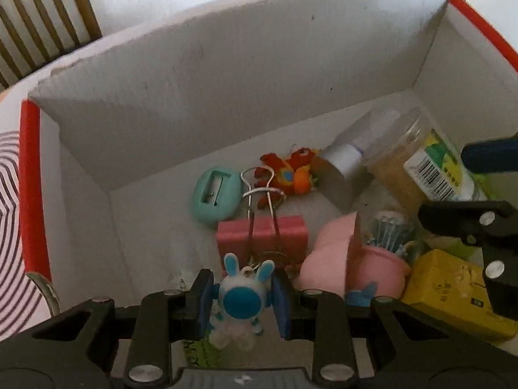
### To stack the yellow packet located at <459, 292> on top of the teal sharpener, which way across the picture must the yellow packet located at <459, 292> be moved, right or left?
left

### To widen the gap between the yellow packet located at <459, 292> and the pink binder clip by nudging only the pink binder clip, which side of the pink binder clip do you touch, left or right, in the camera's view?
right

### Would the teal sharpener have to move rightward in the image to sit directly above or below the red toy?
yes

### When rendering a z-buffer whose values increase with distance from the camera, which has the larger value, the yellow packet located at <459, 292> or the red toy?
the red toy

